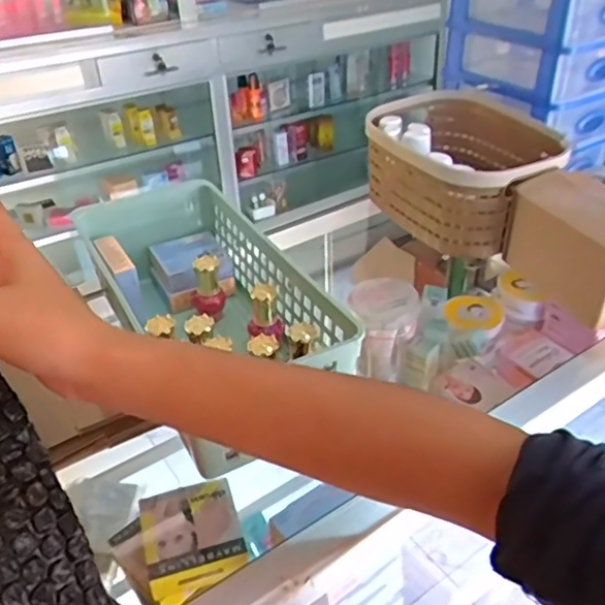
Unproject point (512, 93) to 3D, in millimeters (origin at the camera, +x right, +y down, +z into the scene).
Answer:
(235, -234, 695)

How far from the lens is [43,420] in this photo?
42.1cm

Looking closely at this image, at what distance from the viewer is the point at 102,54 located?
64.17 inches

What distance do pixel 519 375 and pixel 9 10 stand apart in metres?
1.654

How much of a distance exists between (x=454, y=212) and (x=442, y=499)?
353 mm

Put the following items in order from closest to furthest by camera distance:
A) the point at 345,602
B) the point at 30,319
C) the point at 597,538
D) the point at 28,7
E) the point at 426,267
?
1. the point at 597,538
2. the point at 30,319
3. the point at 345,602
4. the point at 426,267
5. the point at 28,7

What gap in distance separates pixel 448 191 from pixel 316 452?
1.179ft

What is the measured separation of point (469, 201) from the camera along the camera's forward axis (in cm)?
60.2

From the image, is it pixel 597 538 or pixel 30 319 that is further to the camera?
pixel 30 319

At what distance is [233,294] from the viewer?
1.941 ft

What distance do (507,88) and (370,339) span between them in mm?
333

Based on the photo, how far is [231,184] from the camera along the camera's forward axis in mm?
2001

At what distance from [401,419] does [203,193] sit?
1.215 ft

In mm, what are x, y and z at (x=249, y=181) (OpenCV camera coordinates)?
(-180, -410, 2101)

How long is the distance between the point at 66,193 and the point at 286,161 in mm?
730

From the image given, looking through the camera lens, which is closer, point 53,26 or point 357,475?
point 357,475

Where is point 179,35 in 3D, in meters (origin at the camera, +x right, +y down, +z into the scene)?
(-0.373, -0.807, 1.878)

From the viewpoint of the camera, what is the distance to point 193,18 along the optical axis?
6.054 feet

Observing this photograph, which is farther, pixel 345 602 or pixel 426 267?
pixel 426 267

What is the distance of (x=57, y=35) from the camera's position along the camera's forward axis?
1.654m

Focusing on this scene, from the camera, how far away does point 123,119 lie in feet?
5.952

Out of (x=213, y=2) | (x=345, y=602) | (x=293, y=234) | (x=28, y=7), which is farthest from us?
(x=213, y=2)

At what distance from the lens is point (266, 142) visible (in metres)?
2.142
